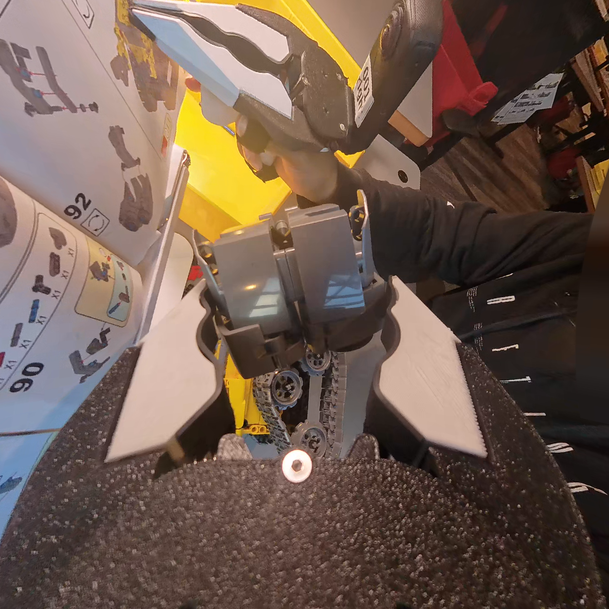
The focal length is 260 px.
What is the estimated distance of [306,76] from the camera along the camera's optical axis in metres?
0.197

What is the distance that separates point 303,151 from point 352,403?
1.224 ft

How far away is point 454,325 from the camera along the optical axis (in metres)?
0.490

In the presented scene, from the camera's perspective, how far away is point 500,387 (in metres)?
0.074

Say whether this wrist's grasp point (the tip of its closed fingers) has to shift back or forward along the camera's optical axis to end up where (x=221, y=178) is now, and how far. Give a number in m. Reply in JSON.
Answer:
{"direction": "forward", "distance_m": 0.245}

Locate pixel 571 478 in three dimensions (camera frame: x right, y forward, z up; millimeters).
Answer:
(334, 320, -218)

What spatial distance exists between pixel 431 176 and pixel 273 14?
237.8 centimetres

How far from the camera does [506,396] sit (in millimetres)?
71

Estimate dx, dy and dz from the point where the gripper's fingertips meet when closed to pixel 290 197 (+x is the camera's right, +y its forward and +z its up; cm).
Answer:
(-2.5, 30.3, 17.7)

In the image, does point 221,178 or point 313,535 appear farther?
point 221,178

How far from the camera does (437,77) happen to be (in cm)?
84.2

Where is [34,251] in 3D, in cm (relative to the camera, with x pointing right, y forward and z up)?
(-10.2, 9.7, 2.0)

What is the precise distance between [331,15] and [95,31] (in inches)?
27.03

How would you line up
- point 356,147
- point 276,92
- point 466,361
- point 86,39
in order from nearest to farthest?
point 466,361 → point 86,39 → point 276,92 → point 356,147

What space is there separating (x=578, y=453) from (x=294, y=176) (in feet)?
1.594

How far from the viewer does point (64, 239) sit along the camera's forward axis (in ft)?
0.362

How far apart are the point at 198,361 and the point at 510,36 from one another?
5.021 feet

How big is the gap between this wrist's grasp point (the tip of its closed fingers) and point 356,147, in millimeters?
174

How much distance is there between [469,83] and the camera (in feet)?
3.289

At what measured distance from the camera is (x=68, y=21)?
0.356ft

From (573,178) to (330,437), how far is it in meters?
5.425

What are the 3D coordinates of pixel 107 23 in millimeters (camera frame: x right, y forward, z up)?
(-100, 129, 142)

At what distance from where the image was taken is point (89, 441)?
6.0 centimetres

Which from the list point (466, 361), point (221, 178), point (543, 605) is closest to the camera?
point (543, 605)

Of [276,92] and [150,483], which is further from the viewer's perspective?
[276,92]

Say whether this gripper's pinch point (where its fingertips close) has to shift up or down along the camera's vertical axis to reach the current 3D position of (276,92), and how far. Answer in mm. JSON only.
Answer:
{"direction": "up", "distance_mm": 138}

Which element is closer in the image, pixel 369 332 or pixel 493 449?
pixel 493 449
